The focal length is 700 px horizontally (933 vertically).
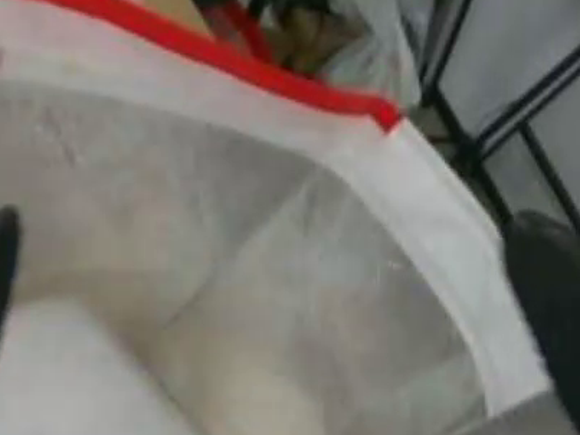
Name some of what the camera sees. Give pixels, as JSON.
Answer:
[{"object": "bag", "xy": [89, 20]}]

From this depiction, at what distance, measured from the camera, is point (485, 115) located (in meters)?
2.77

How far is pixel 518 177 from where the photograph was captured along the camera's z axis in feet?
8.90

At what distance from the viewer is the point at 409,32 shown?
2013 mm

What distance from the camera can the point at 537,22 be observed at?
2599 millimetres

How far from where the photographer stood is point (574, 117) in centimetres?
259.9
